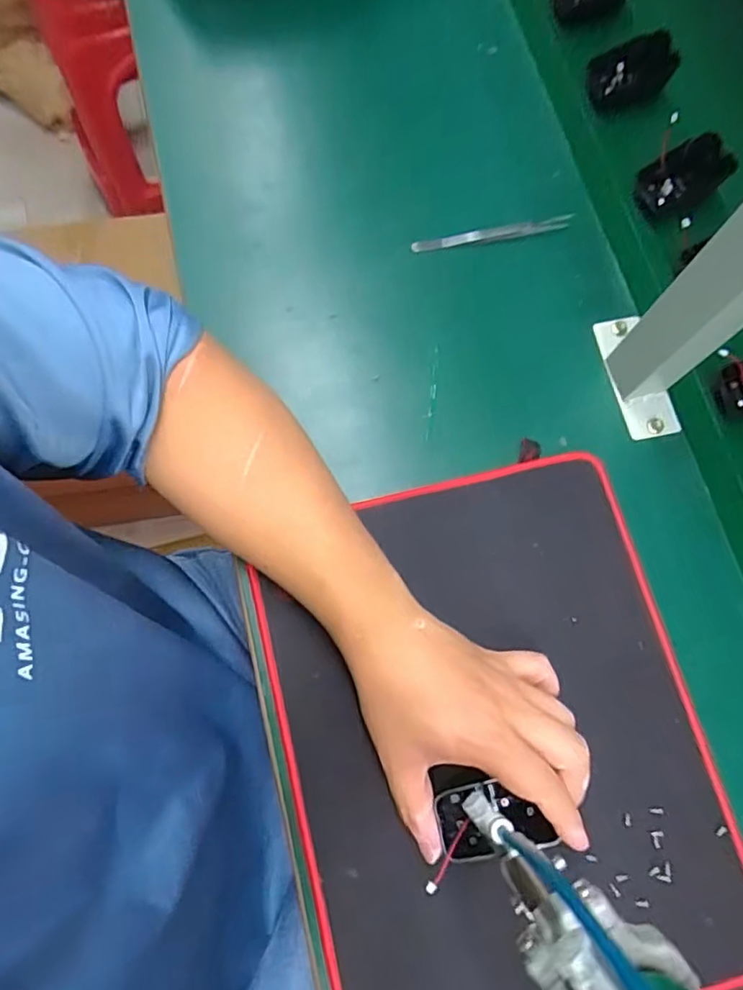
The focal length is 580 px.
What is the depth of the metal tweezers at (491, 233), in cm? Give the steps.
Edge pixels: (410, 249), (570, 222)
True size across the view ≈ 13.3 cm
Size in pixels = sqrt((570 - 410)^2 + (249 - 222)^2) = 162 px
Distance = focal length * true size / size in pixels = 580 * 13.3 / 162 = 47.6 cm
